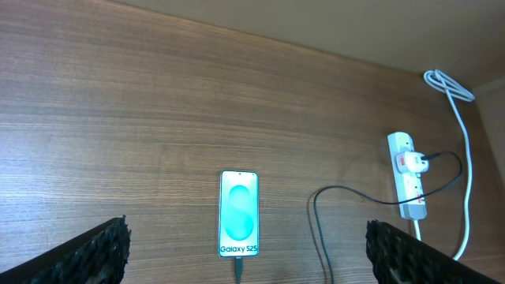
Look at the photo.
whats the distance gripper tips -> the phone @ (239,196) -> It's 371 mm.
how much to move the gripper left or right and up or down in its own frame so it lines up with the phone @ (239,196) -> It's 24 mm left and 217 mm down.
